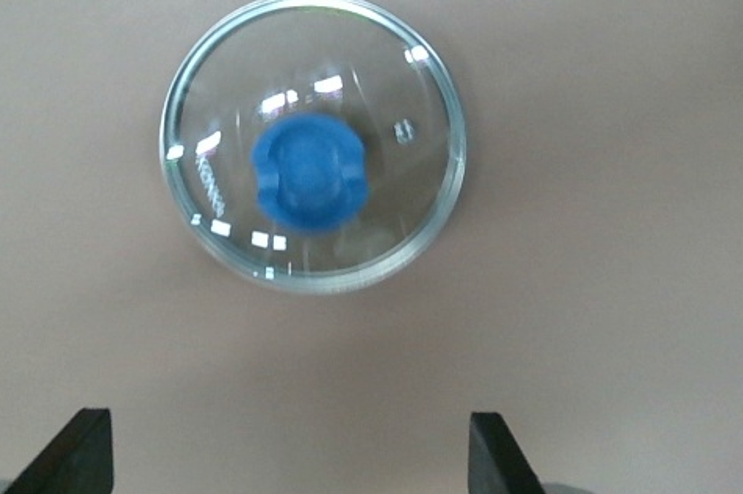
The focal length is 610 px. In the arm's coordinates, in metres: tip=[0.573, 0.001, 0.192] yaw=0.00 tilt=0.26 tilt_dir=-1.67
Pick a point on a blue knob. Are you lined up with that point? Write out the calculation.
Blue knob: pixel (307, 171)
Going straight down, the gripper lands at: (317, 215)
Error right in the picture ≈ -0.005 m
Error up in the picture ≈ 0.023 m
Picture right, in the arm's axes = (cos(yaw), sin(yaw)) = (cos(0.00), sin(0.00)) = (1.000, 0.000)
Picture up, in the arm's axes = (-sin(yaw), cos(yaw)) = (0.000, 1.000)
Move = error right * picture right + error up * picture up = -0.005 * (1.000, 0.000) + 0.023 * (0.000, 1.000) = (-0.005, 0.023) m
Goal = tip + move = (0.573, 0.001) + (-0.005, 0.023) = (0.568, 0.024) m
Distance to move = sqrt((-0.005)^2 + 0.023^2) = 0.024 m
Lined up (within 0.02 m)? 0.024 >= 0.02, so no
